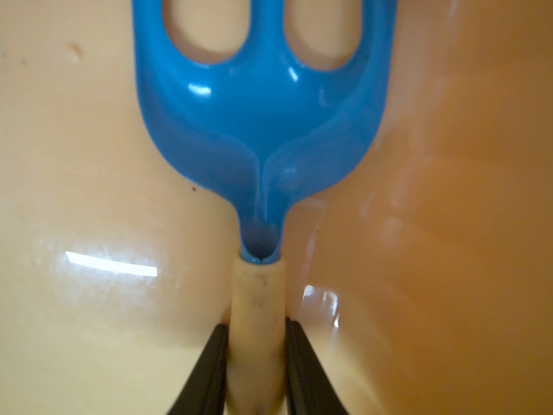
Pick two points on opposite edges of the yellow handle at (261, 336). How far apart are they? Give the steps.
Real size ~ 1.8 cm
Edges: (228, 336), (284, 336)
Size in the image = 284 - 228 = 56 px
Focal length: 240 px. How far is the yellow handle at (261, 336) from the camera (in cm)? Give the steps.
Depth = focal length * real size / size in the image = 240 * 1.8 / 56 = 7.7 cm
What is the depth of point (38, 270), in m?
0.083
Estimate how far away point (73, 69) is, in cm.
6.6
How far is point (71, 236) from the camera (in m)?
0.080
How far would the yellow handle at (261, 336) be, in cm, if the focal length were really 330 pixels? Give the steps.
Depth = focal length * real size / size in the image = 330 * 1.8 / 56 = 10.6 cm
